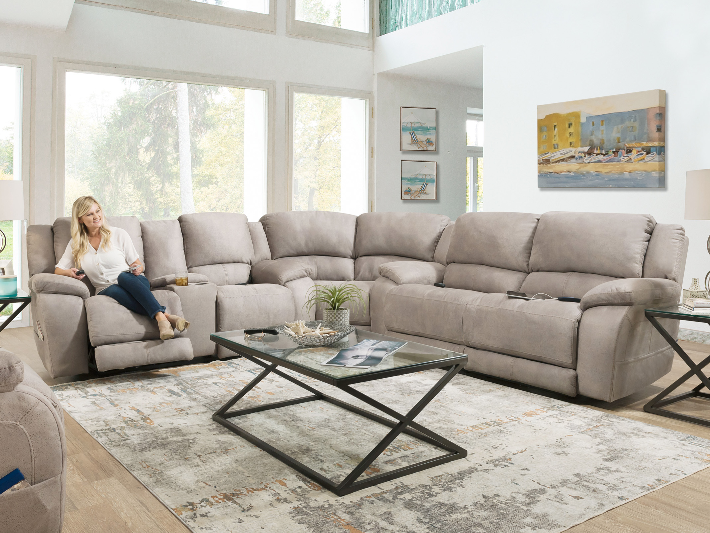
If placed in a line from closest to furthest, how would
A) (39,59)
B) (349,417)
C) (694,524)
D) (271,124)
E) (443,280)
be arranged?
(694,524)
(349,417)
(443,280)
(39,59)
(271,124)

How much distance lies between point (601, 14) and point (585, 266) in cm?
272

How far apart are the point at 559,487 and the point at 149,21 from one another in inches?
227

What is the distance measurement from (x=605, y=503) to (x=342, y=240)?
3.52m

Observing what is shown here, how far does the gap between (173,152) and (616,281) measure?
4699mm

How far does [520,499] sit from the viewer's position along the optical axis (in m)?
2.19

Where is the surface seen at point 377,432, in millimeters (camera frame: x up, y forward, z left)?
(-752, 2829, -103)

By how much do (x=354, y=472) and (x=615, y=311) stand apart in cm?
167

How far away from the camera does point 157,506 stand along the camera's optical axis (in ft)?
6.97

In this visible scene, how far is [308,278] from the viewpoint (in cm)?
486

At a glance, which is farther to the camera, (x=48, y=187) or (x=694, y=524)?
(x=48, y=187)

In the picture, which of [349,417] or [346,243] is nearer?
[349,417]

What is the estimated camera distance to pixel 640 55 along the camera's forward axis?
509cm

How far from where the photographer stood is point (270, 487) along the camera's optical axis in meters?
2.27

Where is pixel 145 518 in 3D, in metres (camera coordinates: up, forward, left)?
(-0.83, 2.04, 0.69)

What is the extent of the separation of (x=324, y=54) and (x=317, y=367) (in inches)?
224

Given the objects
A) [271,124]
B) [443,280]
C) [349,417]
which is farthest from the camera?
[271,124]

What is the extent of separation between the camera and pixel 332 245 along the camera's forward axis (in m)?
5.34

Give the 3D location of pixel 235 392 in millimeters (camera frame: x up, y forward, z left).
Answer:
(-713, 3507, 674)

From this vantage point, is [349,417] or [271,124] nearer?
[349,417]

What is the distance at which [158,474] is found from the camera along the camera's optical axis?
7.76ft

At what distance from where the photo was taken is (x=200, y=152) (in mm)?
6593

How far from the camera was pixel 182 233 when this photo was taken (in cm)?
479
